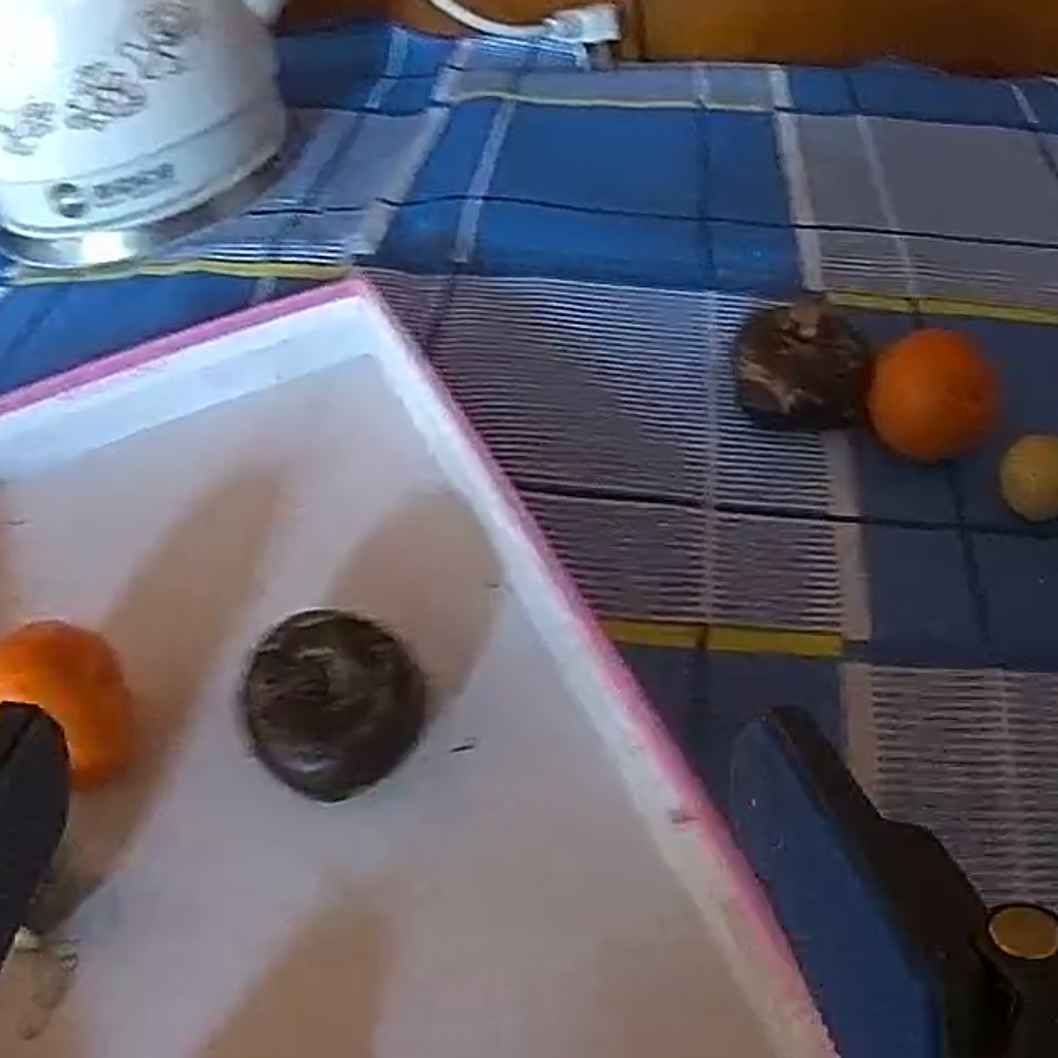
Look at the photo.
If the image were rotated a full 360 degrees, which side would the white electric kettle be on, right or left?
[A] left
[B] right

[A]

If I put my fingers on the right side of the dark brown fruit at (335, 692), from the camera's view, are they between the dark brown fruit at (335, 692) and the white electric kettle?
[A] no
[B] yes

[A]

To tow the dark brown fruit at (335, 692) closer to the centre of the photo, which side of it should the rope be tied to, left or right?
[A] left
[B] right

[B]

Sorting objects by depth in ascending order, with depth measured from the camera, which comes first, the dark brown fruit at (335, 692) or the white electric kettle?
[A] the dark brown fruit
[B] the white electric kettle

[A]

